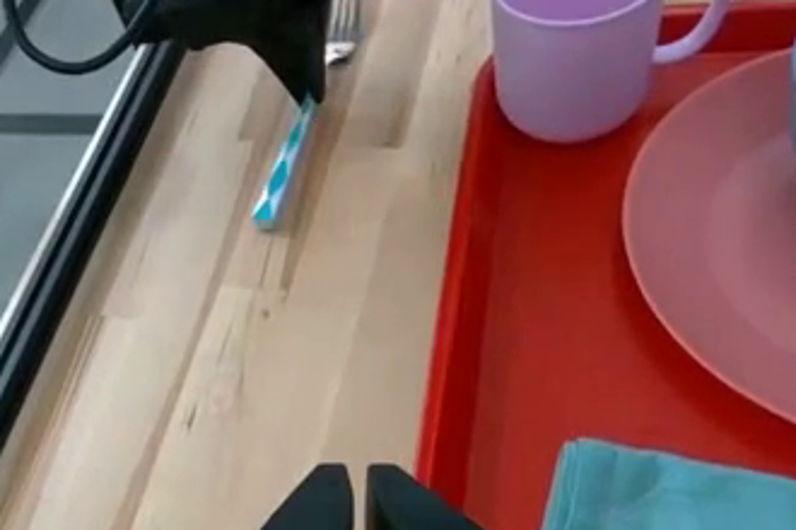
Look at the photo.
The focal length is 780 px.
(1) How far does the arm still need to advance before the fingertips are even with the napkin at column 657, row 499?
1: 9.7 cm
2: 41.0 cm
3: 84.2 cm
4: 19.9 cm
Solution: 4: 19.9 cm
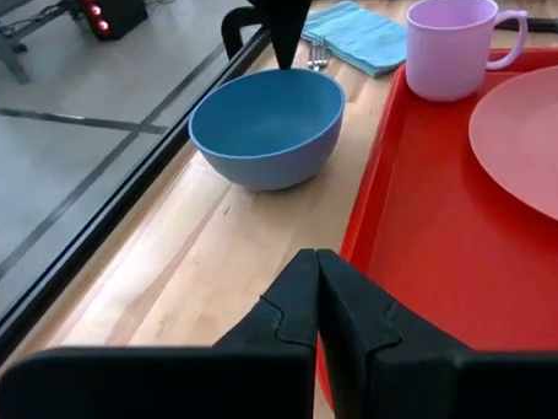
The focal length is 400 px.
(2) How far does the arm still need to advance before the fingertips are even with the tray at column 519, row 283?
1: 30.6 cm
2: 15.4 cm
3: 60.8 cm
4: 7.7 cm
Solution: 2: 15.4 cm
